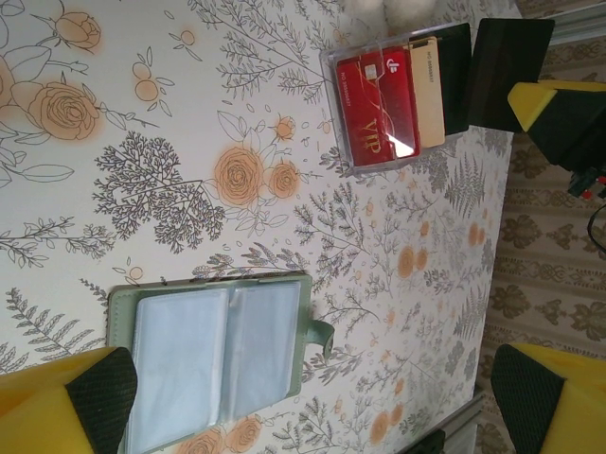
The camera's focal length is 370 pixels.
How far from the camera would you say the red credit card at pixel (375,80) is? Roughly is fine.
Answer:
Depth: 12 inches.
Ignore everything else; how wide is the red credit card at pixel (375,80)? Roughly is fine.
Answer:
Somewhere near 2 inches.
What is the true length of the red credit card at pixel (375,80), not its size in pixels? Roughly is fine.
Answer:
Probably 3 inches.
Give me the depth of the strap at pixel (320,331). Roughly is fine.
Answer:
Around 12 inches.
